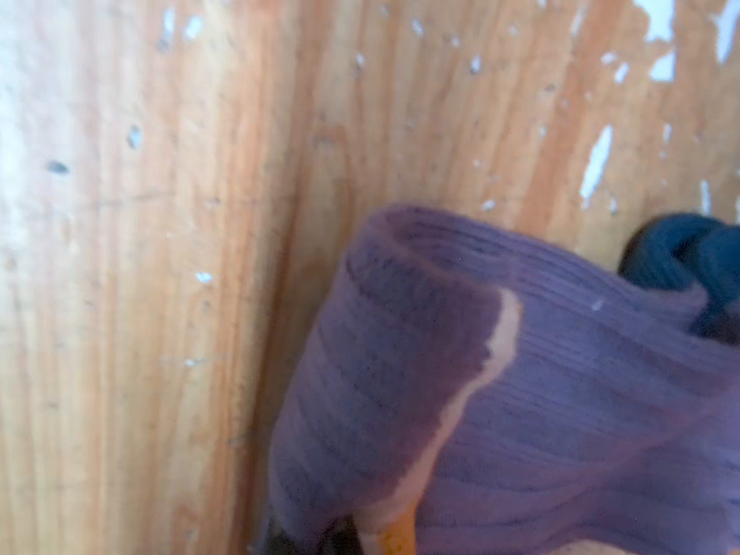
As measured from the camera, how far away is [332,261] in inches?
3.52

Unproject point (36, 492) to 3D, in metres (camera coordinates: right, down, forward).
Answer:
(-0.068, 0.041, 0.081)

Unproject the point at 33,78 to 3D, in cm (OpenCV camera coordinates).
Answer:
(-5.1, -2.8, 6.0)

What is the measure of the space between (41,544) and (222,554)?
1.56 inches

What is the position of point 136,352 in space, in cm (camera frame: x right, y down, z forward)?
(-4.5, 1.4, 7.9)

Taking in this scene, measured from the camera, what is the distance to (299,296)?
0.089m

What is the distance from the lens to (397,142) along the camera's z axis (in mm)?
86

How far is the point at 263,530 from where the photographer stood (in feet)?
0.323

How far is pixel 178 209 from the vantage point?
74mm

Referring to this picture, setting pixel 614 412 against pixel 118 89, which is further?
pixel 614 412

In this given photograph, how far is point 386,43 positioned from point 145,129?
4.5 cm

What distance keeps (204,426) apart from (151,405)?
0.040 feet

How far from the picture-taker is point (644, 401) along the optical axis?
0.382 feet

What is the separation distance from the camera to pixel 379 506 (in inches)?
3.24

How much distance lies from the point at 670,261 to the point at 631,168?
2.3cm

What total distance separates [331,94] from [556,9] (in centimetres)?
4.8

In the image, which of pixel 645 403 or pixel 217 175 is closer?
pixel 217 175

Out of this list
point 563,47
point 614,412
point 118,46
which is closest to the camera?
point 118,46

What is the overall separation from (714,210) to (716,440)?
63 millimetres

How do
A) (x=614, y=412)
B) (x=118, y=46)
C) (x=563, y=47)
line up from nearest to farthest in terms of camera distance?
(x=118, y=46)
(x=563, y=47)
(x=614, y=412)

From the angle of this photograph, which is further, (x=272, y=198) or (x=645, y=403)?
(x=645, y=403)

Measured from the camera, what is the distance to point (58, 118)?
6.2cm

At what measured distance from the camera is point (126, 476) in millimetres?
87
